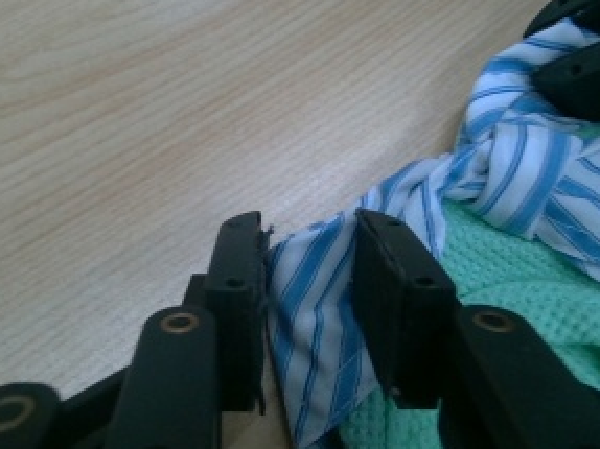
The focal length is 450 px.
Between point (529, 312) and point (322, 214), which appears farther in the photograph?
point (322, 214)

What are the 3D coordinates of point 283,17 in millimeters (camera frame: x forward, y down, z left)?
(138, -63, 5)

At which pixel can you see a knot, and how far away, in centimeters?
[500,163], 11.1 centimeters

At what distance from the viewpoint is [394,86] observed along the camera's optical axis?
136mm

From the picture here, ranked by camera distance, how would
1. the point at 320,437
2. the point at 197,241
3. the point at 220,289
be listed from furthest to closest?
the point at 197,241, the point at 320,437, the point at 220,289

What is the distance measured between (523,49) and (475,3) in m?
0.035

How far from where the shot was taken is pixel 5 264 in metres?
0.102

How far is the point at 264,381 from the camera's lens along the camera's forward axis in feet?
0.312

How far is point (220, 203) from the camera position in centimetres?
11.5

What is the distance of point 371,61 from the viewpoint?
138 millimetres

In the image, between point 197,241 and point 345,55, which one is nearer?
point 197,241

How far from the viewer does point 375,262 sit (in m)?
0.081

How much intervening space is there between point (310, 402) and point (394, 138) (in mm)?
76

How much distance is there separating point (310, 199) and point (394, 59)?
0.177ft

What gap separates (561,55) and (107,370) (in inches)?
5.61

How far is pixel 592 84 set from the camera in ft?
0.395

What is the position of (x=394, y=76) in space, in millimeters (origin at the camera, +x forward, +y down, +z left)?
(137, -44, -28)

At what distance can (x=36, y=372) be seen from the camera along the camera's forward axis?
9.5 centimetres
